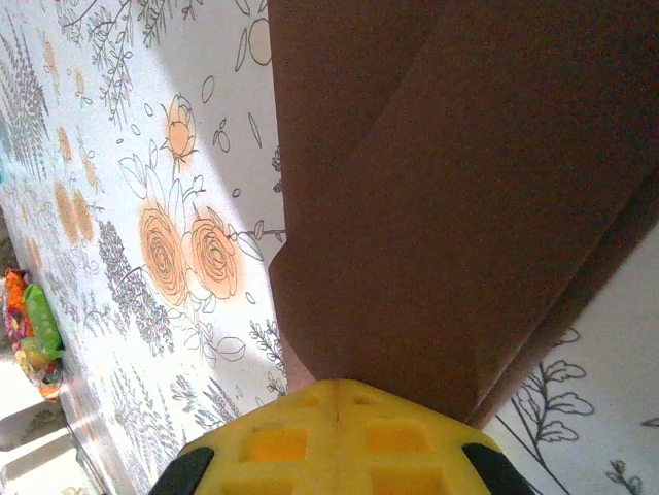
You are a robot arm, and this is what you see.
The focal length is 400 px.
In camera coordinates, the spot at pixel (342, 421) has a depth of 7.0 cm.
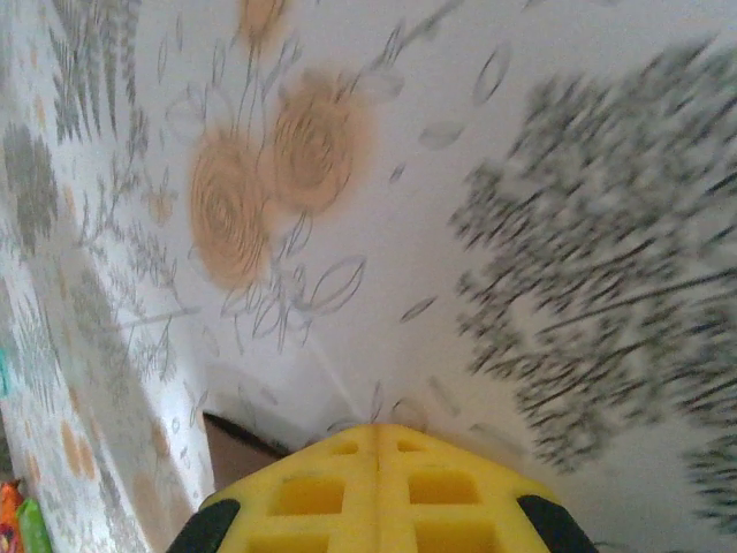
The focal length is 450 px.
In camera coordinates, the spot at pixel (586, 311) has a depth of 6.5 cm.
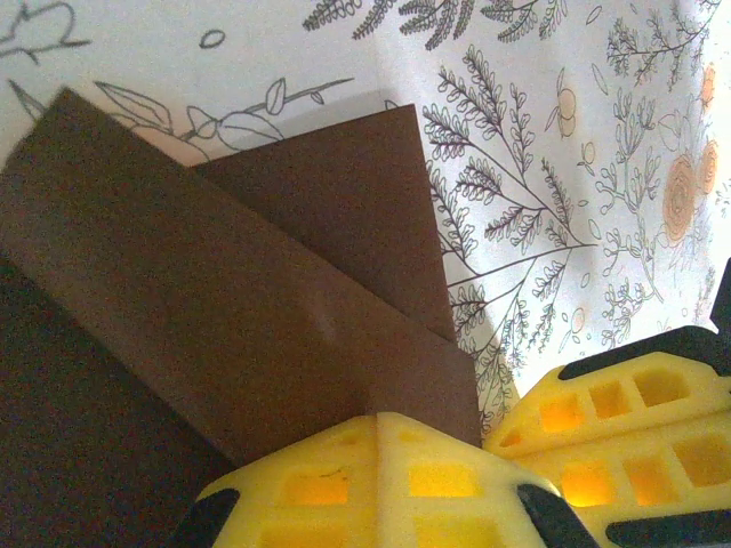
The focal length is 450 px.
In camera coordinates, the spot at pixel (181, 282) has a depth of 6.5 cm.
